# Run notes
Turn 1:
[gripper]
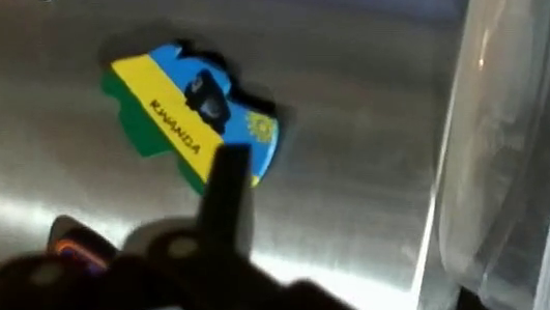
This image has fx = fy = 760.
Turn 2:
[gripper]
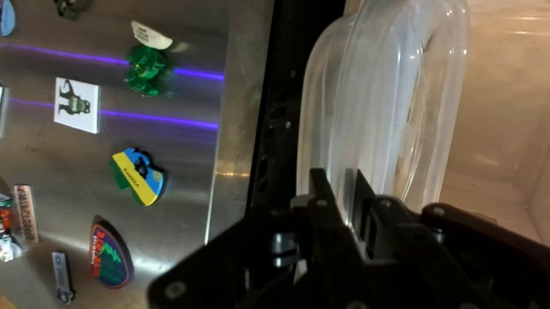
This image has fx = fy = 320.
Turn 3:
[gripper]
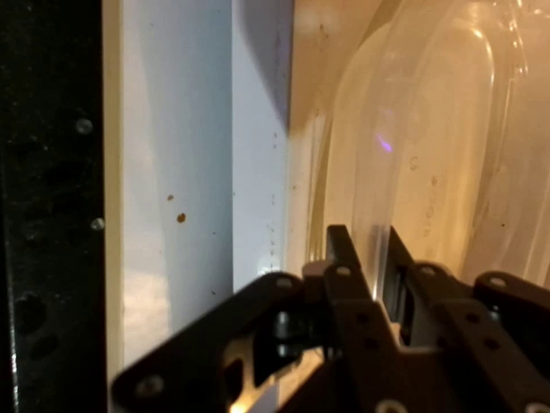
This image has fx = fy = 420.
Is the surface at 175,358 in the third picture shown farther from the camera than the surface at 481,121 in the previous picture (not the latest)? no
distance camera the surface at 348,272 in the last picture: about 12.6 cm
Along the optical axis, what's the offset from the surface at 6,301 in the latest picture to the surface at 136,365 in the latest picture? about -15.2 cm
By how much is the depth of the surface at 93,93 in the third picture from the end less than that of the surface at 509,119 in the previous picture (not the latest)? 28.1 cm
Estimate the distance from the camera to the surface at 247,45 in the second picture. about 28.7 cm
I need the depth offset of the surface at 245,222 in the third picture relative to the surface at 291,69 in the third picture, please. about 3.9 cm
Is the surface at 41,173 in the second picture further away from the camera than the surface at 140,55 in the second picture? yes
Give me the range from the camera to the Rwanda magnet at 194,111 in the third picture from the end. about 27.2 cm
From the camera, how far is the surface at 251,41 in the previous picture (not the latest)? about 29.1 cm
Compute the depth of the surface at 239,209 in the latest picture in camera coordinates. about 21.1 cm
